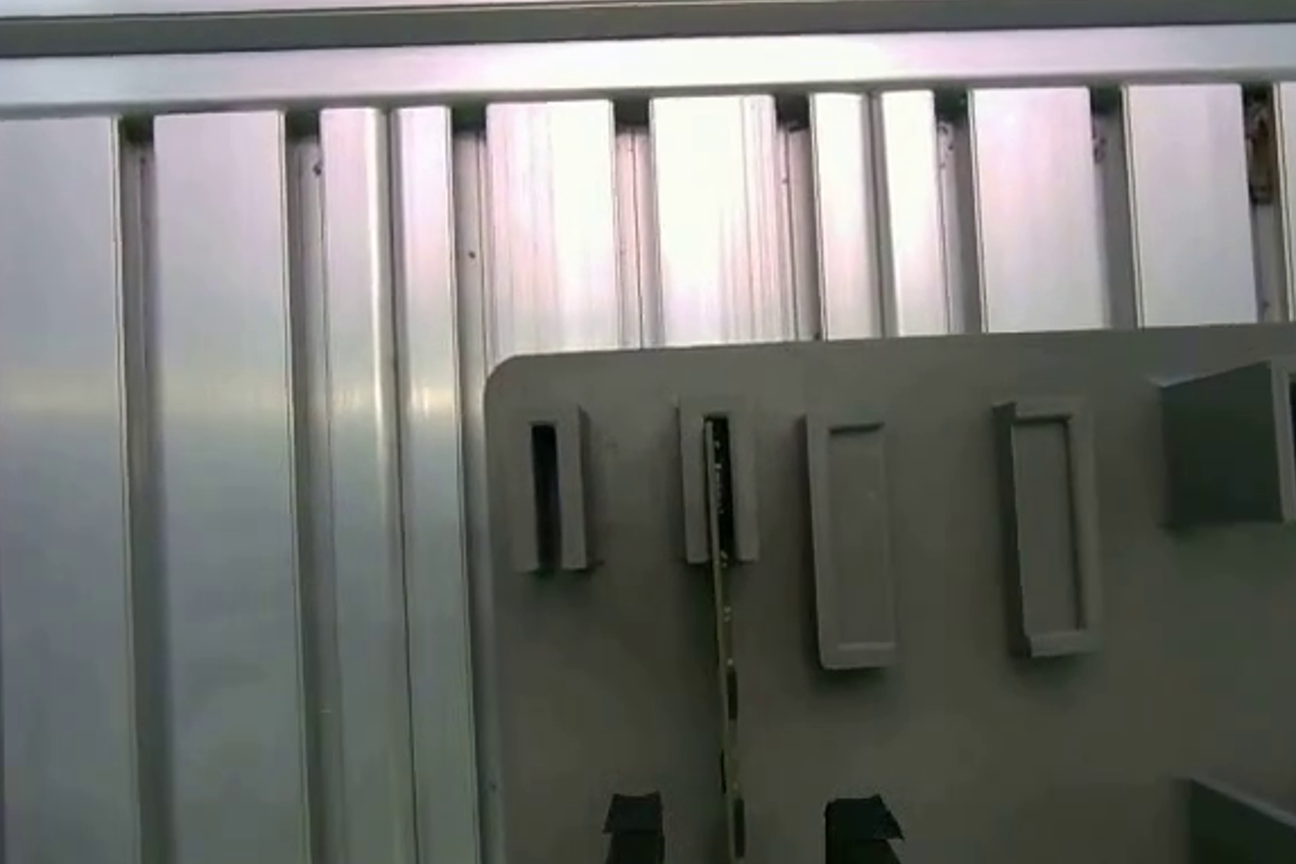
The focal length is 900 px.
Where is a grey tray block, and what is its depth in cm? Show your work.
Position in the image: (1288, 437)
Edges: (1288, 358), (1293, 518)
Size in the image = √((1293 − 1288)² + (518 − 358)²) = 160 px
Actual size ≈ 3.2 cm
Distance from the camera = focal length × actual size ÷ size in the image = 900 × 3.2 ÷ 160 = 18.0 cm
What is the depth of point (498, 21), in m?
0.219
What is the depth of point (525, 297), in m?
0.217
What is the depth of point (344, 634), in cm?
21.2
